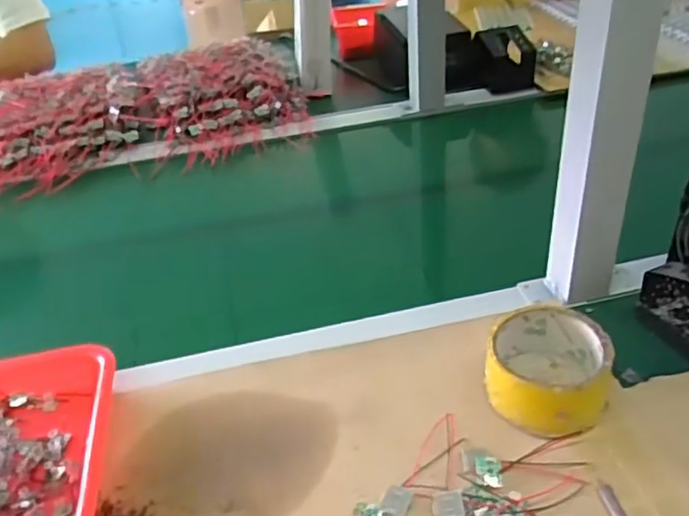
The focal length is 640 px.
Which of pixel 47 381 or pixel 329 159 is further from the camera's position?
pixel 329 159

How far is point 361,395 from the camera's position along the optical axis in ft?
1.62

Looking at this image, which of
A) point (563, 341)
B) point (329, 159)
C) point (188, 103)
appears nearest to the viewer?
point (563, 341)

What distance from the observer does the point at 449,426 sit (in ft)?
1.47

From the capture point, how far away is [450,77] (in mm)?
999

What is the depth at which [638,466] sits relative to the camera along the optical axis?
0.42m

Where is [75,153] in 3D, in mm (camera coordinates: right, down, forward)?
(-361, -140, 869)

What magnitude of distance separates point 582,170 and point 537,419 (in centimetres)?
19.1

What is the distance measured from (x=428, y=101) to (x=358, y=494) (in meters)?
0.63

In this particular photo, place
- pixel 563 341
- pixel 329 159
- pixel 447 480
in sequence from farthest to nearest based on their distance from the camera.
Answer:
pixel 329 159, pixel 563 341, pixel 447 480

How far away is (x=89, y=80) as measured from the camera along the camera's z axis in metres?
1.00

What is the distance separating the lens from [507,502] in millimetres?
408

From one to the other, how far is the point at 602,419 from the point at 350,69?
84.5 cm

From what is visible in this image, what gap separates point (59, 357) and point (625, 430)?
0.44 m

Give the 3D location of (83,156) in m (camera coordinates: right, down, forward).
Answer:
(-0.350, -0.137, 0.870)

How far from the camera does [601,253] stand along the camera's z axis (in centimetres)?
53.2

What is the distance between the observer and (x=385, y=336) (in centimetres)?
53.6

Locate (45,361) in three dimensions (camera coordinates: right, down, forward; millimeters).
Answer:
(-243, 84, 529)

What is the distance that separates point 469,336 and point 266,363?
0.555 feet

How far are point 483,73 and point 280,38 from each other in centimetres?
49.2

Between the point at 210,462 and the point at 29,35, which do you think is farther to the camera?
the point at 29,35

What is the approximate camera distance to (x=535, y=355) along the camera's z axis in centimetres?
50.6

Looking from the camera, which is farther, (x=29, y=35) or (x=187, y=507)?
(x=29, y=35)
